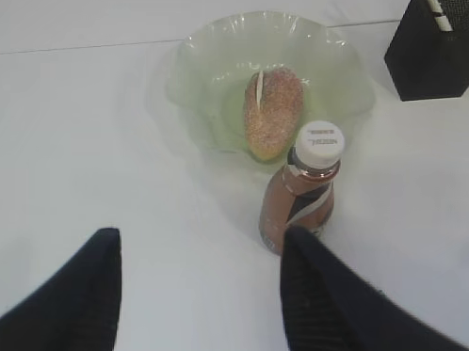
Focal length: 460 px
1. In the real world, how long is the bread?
4.0 inches
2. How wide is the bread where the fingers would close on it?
2.5 inches
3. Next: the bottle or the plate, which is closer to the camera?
The bottle
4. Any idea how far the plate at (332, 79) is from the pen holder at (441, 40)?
4.4 inches
